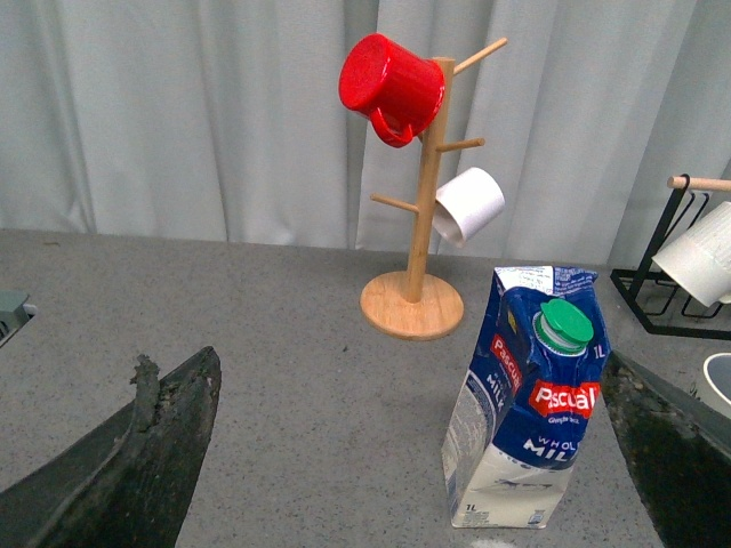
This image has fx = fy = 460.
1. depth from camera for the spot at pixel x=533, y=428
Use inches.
Roughly 10.3 inches from the viewpoint.
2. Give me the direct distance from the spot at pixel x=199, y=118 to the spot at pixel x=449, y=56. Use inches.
Estimated: 13.1 inches.
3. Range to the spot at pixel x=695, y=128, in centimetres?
The spot at pixel x=695, y=128 sits about 60.1 centimetres away.
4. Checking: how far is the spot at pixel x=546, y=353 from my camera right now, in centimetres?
The depth is 25.5 centimetres.
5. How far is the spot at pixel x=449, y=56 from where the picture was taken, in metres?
The camera is 0.561 metres from the spot at pixel x=449, y=56.
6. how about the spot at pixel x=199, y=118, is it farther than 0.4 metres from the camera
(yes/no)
yes
